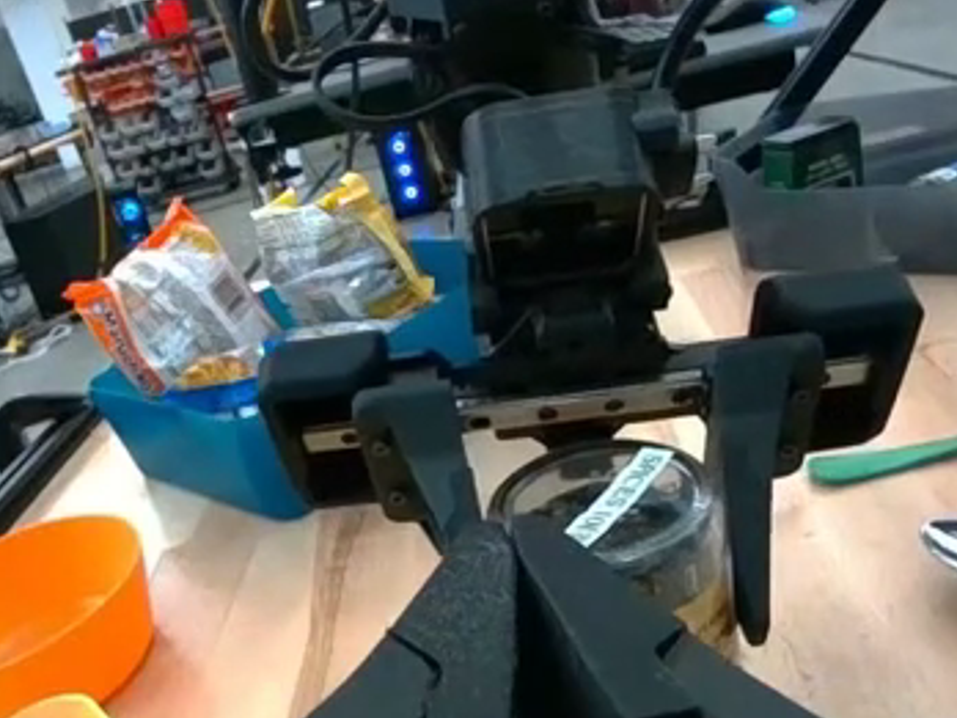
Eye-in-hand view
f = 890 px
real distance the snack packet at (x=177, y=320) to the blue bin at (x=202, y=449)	10.4 cm
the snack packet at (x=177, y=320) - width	9.7 cm
